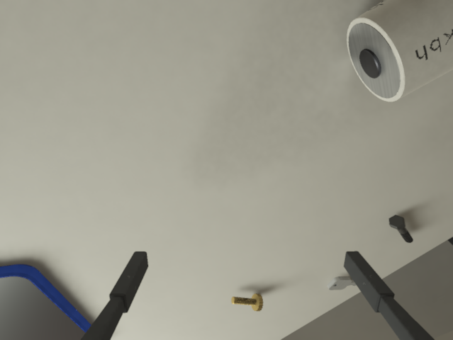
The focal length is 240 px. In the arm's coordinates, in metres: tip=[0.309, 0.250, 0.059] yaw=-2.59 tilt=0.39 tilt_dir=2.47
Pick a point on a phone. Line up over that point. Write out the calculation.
Phone: at (36, 308)
Spot straight below the gripper: (233, 203)
Gap right in the picture ~ -0.145 m
Gap up in the picture ~ -0.079 m
Picture right, in the arm's axes = (cos(yaw), sin(yaw)) = (cos(-2.59), sin(-2.59)) = (-0.852, -0.524)
Picture up, in the arm's axes = (-sin(yaw), cos(yaw)) = (0.524, -0.852)
Move = gap right * picture right + gap up * picture up = -0.145 * (-0.852, -0.524) + (-0.079) * (0.524, -0.852) = (0.082, 0.143) m
New position = tip + move = (0.309, 0.250) + (0.082, 0.143) = (0.391, 0.393) m
Distance to move = sqrt(0.082**2 + 0.143**2) = 0.165 m
Lined up before the move (within 0.02 m)? 0.165 >= 0.02, so no
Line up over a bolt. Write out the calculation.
Bolt: at (253, 301)
Spot straight below the gripper: (233, 203)
Gap right in the picture ~ 0.020 m
Gap up in the picture ~ -0.122 m
Picture right, in the arm's axes = (cos(yaw), sin(yaw)) = (cos(-2.59), sin(-2.59)) = (-0.852, -0.524)
Picture up, in the arm's axes = (-sin(yaw), cos(yaw)) = (0.524, -0.852)
Move = gap right * picture right + gap up * picture up = 0.020 * (-0.852, -0.524) + (-0.122) * (0.524, -0.852) = (-0.081, 0.093) m
New position = tip + move = (0.309, 0.250) + (-0.081, 0.093) = (0.228, 0.343) m
Distance to move = sqrt((-0.081)**2 + 0.093**2) = 0.123 m
Lined up before the move (within 0.02 m)? 0.123 >= 0.02, so no
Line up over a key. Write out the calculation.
Key: at (340, 283)
Spot straight below the gripper: (233, 203)
Gap right in the picture ~ 0.107 m
Gap up in the picture ~ -0.120 m
Picture right, in the arm's axes = (cos(yaw), sin(yaw)) = (cos(-2.59), sin(-2.59)) = (-0.852, -0.524)
Picture up, in the arm's axes = (-sin(yaw), cos(yaw)) = (0.524, -0.852)
Move = gap right * picture right + gap up * picture up = 0.107 * (-0.852, -0.524) + (-0.120) * (0.524, -0.852) = (-0.154, 0.046) m
New position = tip + move = (0.309, 0.250) + (-0.154, 0.046) = (0.155, 0.296) m
Distance to move = sqrt((-0.154)**2 + 0.046**2) = 0.161 m
Lined up before the move (within 0.02 m)? 0.161 >= 0.02, so no
